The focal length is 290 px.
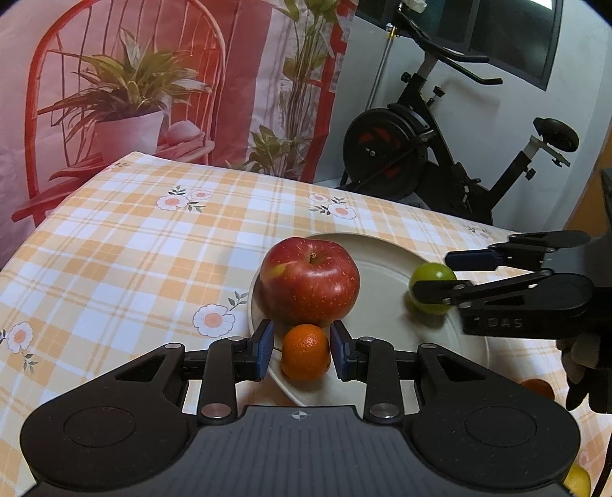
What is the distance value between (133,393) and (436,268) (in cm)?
22.7

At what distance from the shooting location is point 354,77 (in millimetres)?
1283

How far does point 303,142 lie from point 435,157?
0.646m

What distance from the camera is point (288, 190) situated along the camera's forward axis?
387 millimetres

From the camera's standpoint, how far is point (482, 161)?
3.789 feet

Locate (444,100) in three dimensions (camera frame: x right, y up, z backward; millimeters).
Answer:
(756, 830, -1189)

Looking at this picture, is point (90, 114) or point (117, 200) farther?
point (90, 114)

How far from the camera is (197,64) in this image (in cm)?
43.7

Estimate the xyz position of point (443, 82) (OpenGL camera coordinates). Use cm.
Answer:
(75.3, 92.3, -114.9)

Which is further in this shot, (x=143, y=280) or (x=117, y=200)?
(x=117, y=200)

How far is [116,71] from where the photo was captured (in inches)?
12.47

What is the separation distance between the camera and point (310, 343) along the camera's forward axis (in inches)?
6.19

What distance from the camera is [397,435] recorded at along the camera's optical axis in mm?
51

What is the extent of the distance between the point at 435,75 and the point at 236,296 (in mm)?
1573

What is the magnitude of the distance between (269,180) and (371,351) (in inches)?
13.63

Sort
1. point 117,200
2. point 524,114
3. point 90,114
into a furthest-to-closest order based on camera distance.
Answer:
point 524,114, point 90,114, point 117,200

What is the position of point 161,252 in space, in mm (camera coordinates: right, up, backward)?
(-126, 6, -242)

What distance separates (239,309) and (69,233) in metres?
0.210

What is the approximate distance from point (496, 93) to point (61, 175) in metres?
1.629

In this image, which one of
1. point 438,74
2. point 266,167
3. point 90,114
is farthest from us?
point 438,74

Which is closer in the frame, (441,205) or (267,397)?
(267,397)

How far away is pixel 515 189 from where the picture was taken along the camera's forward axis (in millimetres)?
1085

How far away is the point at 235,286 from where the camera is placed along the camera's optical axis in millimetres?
231
